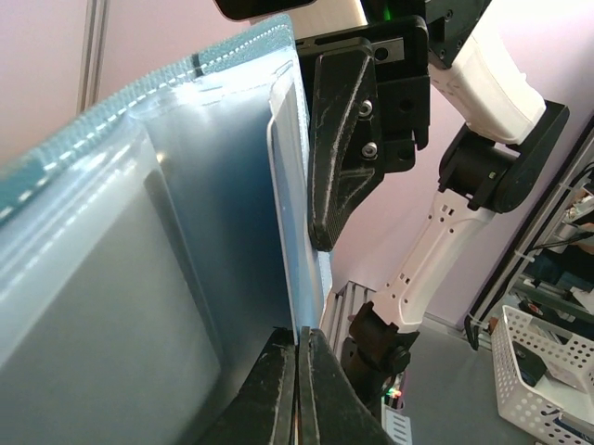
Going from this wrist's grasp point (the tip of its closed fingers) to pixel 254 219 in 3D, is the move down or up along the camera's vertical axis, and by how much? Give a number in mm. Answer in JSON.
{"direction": "up", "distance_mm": 34}

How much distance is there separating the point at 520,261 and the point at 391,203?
0.938ft

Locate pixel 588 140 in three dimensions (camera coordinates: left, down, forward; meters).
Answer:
(-0.517, -0.140, 0.632)

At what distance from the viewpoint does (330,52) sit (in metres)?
0.146

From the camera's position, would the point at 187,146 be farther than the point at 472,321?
No

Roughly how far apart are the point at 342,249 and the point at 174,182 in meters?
0.772

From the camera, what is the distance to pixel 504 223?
2.408ft

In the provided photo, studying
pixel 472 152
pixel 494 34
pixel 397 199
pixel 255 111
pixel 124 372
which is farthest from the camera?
pixel 397 199

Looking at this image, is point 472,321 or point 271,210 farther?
point 472,321

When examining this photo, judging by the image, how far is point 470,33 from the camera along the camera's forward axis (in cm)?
25.7

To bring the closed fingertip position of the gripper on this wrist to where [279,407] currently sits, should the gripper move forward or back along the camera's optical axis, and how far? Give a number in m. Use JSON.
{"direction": "back", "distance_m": 0.033}

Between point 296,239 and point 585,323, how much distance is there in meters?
1.412

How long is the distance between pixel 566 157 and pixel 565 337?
1.300 ft

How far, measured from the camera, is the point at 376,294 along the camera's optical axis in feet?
1.673

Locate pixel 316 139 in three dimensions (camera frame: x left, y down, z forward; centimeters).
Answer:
(-0.8, -2.8, 12.7)

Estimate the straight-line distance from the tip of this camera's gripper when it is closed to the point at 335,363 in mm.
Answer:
23

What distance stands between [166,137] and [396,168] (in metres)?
0.131

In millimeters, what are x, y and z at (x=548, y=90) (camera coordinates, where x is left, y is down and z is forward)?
(-454, -232, 644)

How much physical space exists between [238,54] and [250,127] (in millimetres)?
19

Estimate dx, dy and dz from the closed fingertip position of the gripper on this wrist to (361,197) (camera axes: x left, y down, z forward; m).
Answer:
(-0.029, -0.044, 0.065)

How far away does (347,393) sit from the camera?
0.209 feet

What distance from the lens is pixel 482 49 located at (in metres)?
0.284

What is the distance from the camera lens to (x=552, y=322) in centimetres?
110.2

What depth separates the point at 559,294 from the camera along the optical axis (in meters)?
1.206

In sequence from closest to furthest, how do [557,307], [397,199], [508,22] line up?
[508,22]
[397,199]
[557,307]

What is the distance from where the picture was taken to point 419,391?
60.8cm

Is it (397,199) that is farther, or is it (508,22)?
(397,199)
